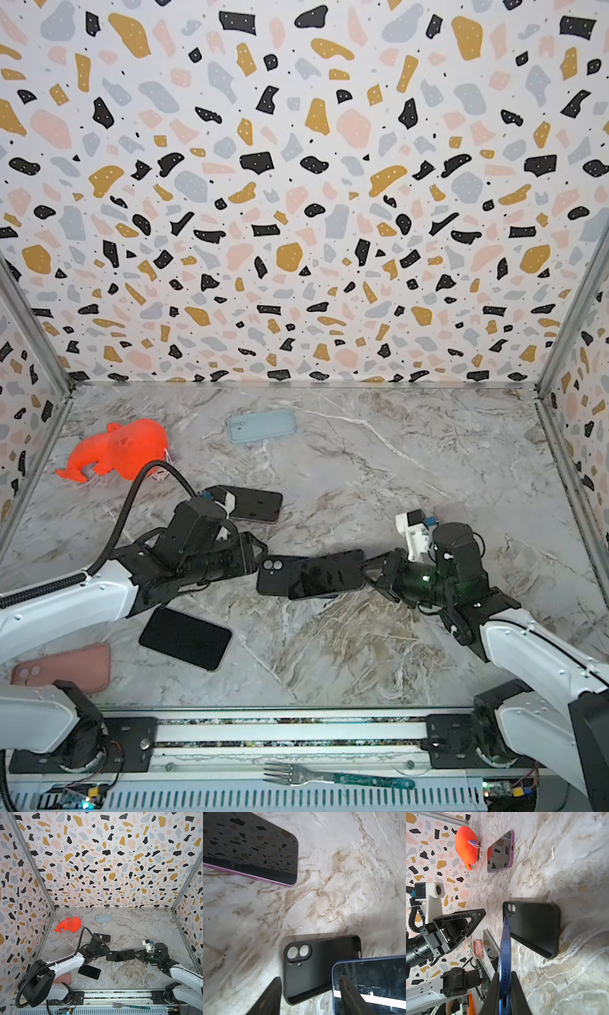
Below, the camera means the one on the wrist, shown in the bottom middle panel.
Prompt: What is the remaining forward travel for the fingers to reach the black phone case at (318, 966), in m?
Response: Approx. 0.066 m.

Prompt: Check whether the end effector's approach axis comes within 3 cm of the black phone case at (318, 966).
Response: No.

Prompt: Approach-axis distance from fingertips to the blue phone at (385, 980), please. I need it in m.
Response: The blue phone at (385, 980): 0.036 m.

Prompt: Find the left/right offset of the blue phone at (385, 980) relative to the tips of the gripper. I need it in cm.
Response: Something like 9.7 cm right.

